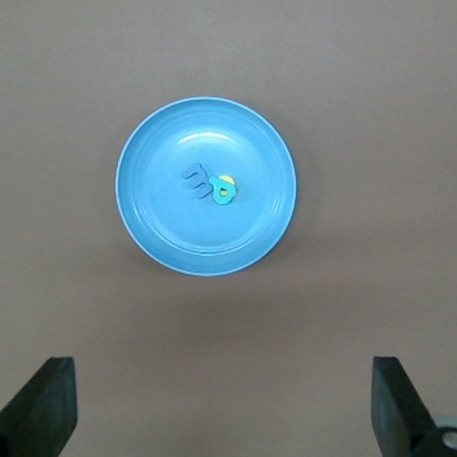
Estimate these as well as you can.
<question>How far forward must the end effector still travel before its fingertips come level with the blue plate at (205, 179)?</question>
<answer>405 mm</answer>
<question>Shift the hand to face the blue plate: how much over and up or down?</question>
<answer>left: 48 mm, then up: 25 mm</answer>
